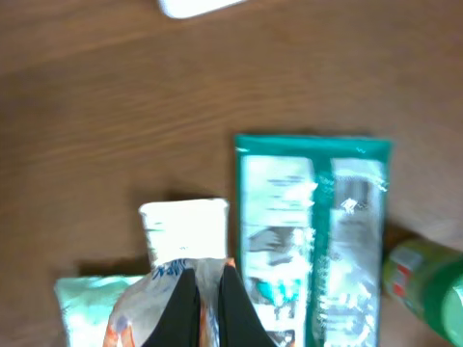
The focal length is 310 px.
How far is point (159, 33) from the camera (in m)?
0.294
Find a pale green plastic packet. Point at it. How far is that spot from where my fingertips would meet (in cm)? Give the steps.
Where the fingertips would meet: at (210, 284), depth ≈ 9.5 cm
Pale green plastic packet: at (313, 178), depth ≈ 27.9 cm
Ahead = object depth − fingertip depth = 27.9 − 9.5 = 18.4 cm
Right of the fingertips ≈ 9.0 cm
Down from the fingertips ≈ -3.0 cm
Straight-line distance = √(ahead² + right² + down²) = √(18.4² + 9.0² + (-3.0)²) = 20.7 cm
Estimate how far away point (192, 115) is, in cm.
29.7
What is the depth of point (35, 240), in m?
0.301
